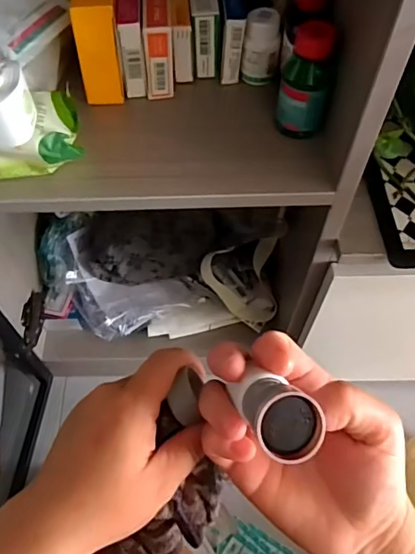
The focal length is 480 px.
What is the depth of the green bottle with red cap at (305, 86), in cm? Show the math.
Edges: (316, 19), (295, 138)
True size ≈ 10.6 cm
Size in pixels = √((316 - 295)² + (138 - 19)²) = 121 px
Depth = focal length · true size / size in pixels = 480 · 10.6 / 121 = 42.0 cm
